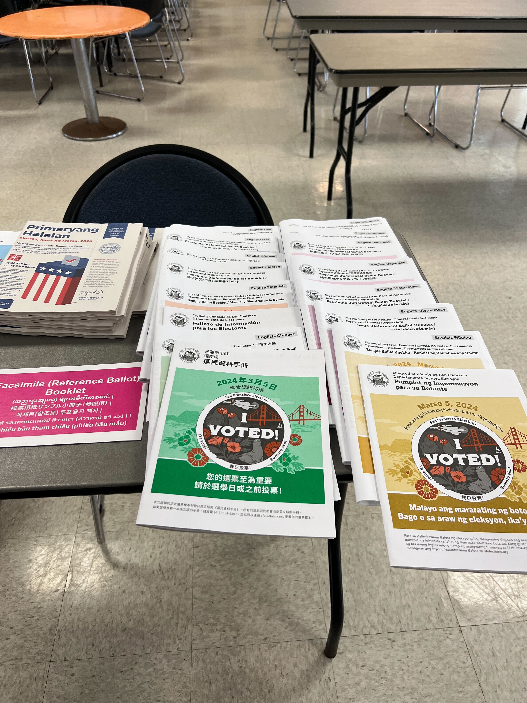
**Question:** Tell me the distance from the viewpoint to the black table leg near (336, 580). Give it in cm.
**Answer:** 123.0 centimeters.

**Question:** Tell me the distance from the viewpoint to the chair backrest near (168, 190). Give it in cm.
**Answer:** 155.2 centimeters.

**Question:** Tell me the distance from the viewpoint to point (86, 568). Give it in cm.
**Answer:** 151.1 centimeters.

